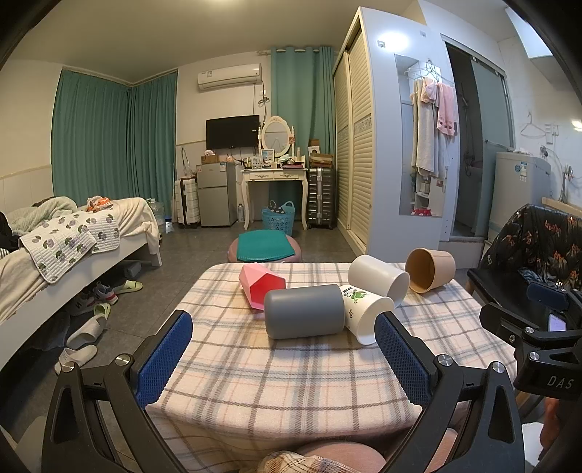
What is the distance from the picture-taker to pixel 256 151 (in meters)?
2.710

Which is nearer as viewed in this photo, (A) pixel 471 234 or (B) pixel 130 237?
(B) pixel 130 237

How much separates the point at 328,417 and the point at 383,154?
4.722 ft

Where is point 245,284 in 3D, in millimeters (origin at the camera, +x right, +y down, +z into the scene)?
(-62, 58, 365)

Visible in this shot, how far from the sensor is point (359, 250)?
1.740 meters

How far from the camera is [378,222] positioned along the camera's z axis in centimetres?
140.0

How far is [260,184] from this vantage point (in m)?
2.728

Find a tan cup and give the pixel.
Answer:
[430,270]

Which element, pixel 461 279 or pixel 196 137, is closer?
pixel 461 279

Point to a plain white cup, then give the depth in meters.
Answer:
[378, 278], 0.340 meters

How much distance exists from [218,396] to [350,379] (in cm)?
15.3

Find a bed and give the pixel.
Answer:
[73,233]

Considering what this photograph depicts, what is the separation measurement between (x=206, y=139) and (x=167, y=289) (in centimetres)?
219.4

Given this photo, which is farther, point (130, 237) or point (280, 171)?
point (280, 171)

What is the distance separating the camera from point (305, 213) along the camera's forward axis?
2586 mm

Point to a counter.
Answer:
(291, 364)

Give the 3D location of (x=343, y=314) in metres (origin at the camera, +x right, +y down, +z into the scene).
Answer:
(0.079, 0.083, 0.273)

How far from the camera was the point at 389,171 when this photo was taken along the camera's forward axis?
1268 mm

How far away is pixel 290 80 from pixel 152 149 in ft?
7.477

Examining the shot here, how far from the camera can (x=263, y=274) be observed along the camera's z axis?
34.7cm

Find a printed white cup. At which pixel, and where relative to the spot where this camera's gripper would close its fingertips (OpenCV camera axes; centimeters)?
[364, 312], offset (10.1, 4.3, 12.5)

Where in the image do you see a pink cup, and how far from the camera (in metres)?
[259, 285], 0.344 metres

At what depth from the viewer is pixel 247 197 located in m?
2.593
